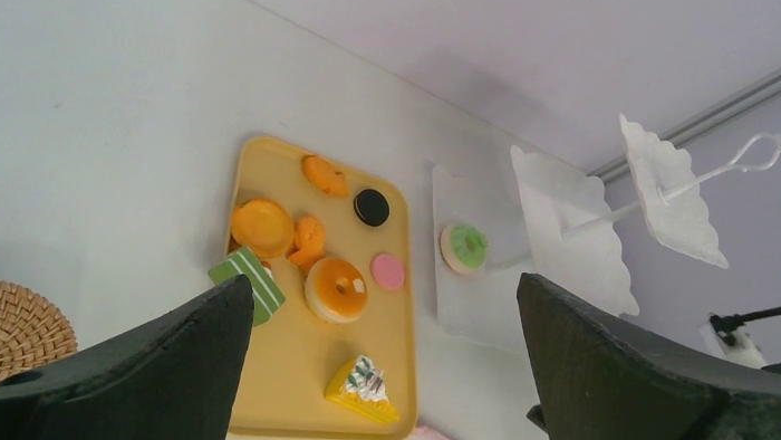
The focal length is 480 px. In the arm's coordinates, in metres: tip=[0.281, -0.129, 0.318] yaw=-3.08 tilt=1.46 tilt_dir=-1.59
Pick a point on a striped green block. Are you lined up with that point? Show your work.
Striped green block: at (241, 264)
Going straight down, the gripper lands at: (147, 423)
Gap right in the picture: about 0.037 m
Gap up in the picture: about 0.130 m
Picture right, in the arm's axes = (cos(yaw), sin(yaw)) = (cos(-3.08), sin(-3.08)) = (-0.998, -0.062)
Picture up, in the arm's axes = (-sin(yaw), cos(yaw)) = (0.062, -0.998)
Move = gap right * picture right + gap up * picture up = 0.037 * (-0.998, -0.062) + 0.130 * (0.062, -0.998) = (-0.029, -0.132) m
Goal = tip + move = (0.281, -0.129) + (-0.029, -0.132) = (0.252, -0.261) m
Distance to move = sqrt((-0.029)^2 + (-0.132)^2) = 0.135 m
Lined up (within 0.02 m)? 0.135 >= 0.02, so no
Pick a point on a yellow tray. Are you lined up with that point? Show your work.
Yellow tray: at (300, 347)
Going straight down, the gripper lands at: (147, 423)
Gap right in the picture: about 0.120 m
Gap up in the picture: about 0.081 m
Picture right, in the arm's axes = (cos(yaw), sin(yaw)) = (cos(-3.08), sin(-3.08)) = (-0.998, -0.062)
Picture up, in the arm's axes = (-sin(yaw), cos(yaw)) = (0.062, -0.998)
Move = gap right * picture right + gap up * picture up = 0.120 * (-0.998, -0.062) + 0.081 * (0.062, -0.998) = (-0.115, -0.088) m
Goal = tip + move = (0.281, -0.129) + (-0.115, -0.088) = (0.166, -0.217) m
Distance to move = sqrt((-0.115)^2 + (-0.088)^2) = 0.145 m
Lined up (within 0.02 m)? 0.145 >= 0.02, so no
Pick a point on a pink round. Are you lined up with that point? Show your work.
Pink round: at (386, 269)
Going straight down, the gripper lands at: (147, 423)
Gap right in the picture: about 0.216 m
Gap up in the picture: about 0.189 m
Picture right, in the arm's axes = (cos(yaw), sin(yaw)) = (cos(-3.08), sin(-3.08)) = (-0.998, -0.062)
Picture up, in the arm's axes = (-sin(yaw), cos(yaw)) = (0.062, -0.998)
Move = gap right * picture right + gap up * picture up = 0.216 * (-0.998, -0.062) + 0.189 * (0.062, -0.998) = (-0.204, -0.202) m
Goal = tip + move = (0.281, -0.129) + (-0.204, -0.202) = (0.077, -0.331) m
Distance to move = sqrt((-0.204)^2 + (-0.202)^2) = 0.287 m
Lined up (within 0.02 m)? 0.287 >= 0.02, so no
